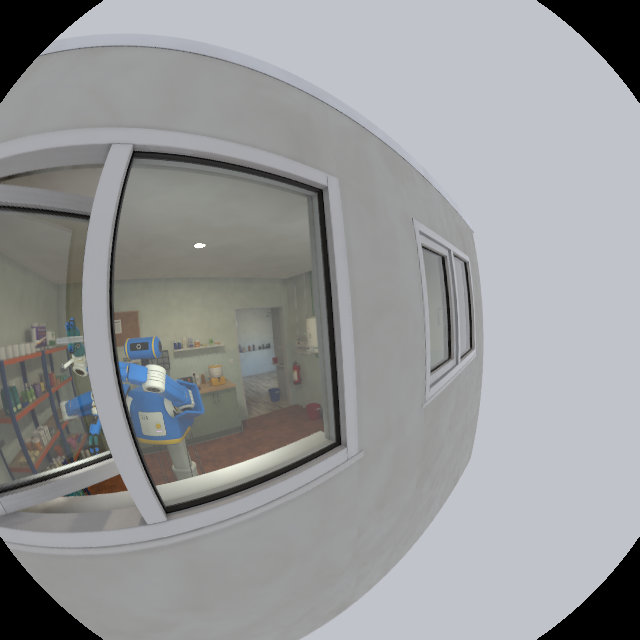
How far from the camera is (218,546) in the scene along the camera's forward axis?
13.16 inches

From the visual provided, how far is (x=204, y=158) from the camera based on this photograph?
1.276 feet

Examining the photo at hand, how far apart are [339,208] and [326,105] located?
50.0 centimetres

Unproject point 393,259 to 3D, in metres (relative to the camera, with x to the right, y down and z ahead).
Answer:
(0.273, -0.224, 0.815)

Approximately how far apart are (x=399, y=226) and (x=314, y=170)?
0.457m

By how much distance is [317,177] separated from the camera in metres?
0.576

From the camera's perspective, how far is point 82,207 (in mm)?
326

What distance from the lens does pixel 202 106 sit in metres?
0.345

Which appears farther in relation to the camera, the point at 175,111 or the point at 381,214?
the point at 381,214

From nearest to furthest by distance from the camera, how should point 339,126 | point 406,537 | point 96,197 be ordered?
point 96,197
point 339,126
point 406,537

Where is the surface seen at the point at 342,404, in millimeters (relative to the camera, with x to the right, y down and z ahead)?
(63, 238, 625)

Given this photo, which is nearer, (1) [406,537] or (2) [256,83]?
(2) [256,83]

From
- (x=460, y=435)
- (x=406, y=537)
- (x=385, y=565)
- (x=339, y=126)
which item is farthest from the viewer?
(x=460, y=435)

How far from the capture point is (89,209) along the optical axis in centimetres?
34.8

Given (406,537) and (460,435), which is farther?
(460,435)

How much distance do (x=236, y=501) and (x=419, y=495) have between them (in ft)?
4.054

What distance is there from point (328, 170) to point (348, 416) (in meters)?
0.736

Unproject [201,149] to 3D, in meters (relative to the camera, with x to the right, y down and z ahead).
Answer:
(-0.255, -0.367, 0.361)

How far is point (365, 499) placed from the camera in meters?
0.691

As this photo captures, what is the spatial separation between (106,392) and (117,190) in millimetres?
354

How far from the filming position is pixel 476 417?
2.028 meters

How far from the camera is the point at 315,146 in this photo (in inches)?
22.87

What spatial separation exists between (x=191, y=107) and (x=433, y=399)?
4.847ft
